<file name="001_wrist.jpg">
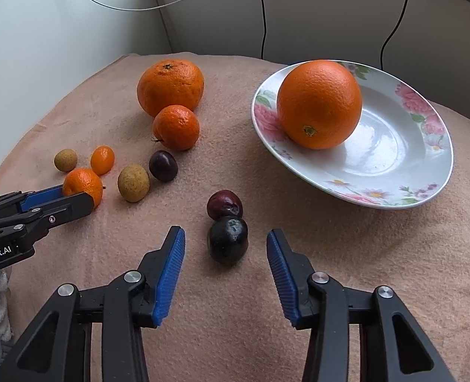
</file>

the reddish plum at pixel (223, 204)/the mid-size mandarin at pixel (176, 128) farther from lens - The mid-size mandarin.
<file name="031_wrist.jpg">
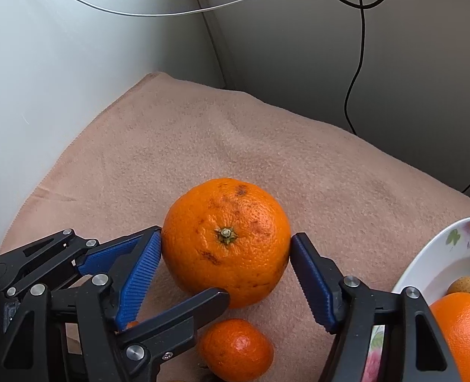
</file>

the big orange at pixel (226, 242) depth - 99 mm.
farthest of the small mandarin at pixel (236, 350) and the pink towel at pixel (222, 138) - The pink towel.
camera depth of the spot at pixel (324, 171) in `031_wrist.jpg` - 165 mm.
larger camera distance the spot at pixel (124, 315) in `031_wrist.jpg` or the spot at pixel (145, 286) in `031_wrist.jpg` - The spot at pixel (145, 286) in `031_wrist.jpg`.
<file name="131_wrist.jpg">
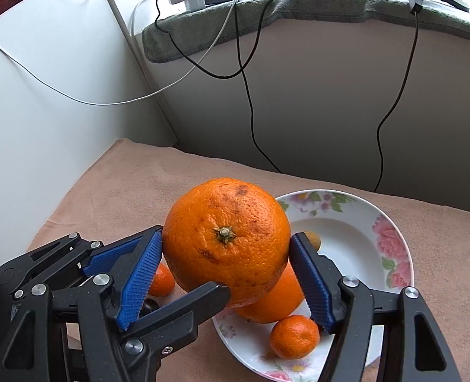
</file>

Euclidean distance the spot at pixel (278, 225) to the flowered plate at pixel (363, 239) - 129 mm.
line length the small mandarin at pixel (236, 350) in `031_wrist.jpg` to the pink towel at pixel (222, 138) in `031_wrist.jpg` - 167 mm.
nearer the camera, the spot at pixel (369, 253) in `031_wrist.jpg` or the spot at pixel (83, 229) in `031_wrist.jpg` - The spot at pixel (369, 253) in `031_wrist.jpg`.
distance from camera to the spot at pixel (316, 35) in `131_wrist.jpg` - 237 mm.
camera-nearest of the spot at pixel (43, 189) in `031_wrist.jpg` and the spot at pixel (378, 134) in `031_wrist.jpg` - The spot at pixel (43, 189) in `031_wrist.jpg`.
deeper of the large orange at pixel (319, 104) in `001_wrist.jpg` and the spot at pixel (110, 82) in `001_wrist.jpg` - The spot at pixel (110, 82) in `001_wrist.jpg`.
